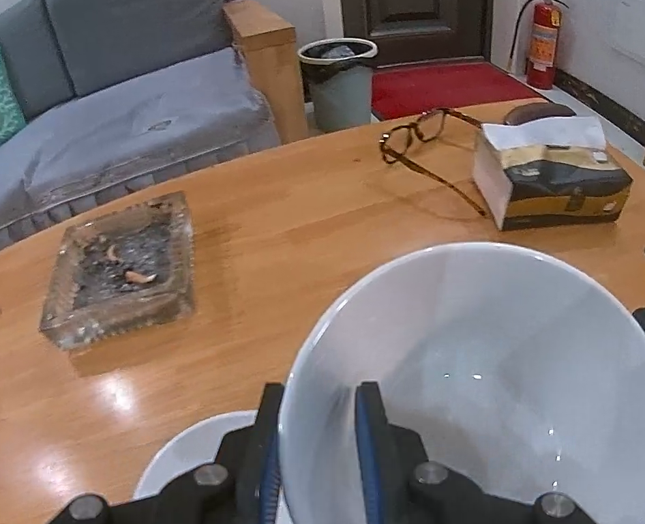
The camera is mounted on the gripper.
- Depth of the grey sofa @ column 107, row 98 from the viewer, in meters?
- About 1.155 meters.
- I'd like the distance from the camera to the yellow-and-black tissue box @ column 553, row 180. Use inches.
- About 13.8 inches.
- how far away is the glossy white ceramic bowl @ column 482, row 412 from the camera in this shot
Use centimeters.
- About 14.3 centimeters.
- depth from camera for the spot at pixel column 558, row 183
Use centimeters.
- About 34.9 centimeters.
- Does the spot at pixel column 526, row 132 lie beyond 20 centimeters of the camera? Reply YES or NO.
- YES.
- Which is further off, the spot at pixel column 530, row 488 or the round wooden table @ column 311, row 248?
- The round wooden table @ column 311, row 248.
